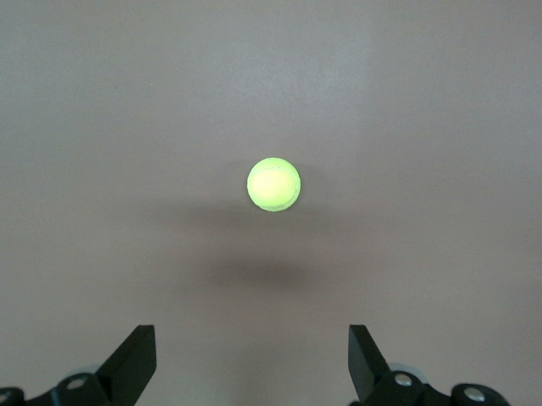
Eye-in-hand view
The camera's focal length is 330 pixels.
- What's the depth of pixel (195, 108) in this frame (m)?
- Estimated at 0.415 m.
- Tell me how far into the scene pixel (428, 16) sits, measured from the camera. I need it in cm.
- The camera is 38.9 cm from pixel (428, 16).
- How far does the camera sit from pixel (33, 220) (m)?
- It's 0.448 m away.
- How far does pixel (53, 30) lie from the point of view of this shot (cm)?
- Roughly 39.6 cm from the viewpoint.
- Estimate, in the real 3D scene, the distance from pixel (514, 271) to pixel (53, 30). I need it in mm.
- ~683 mm
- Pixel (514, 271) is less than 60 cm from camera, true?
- Yes
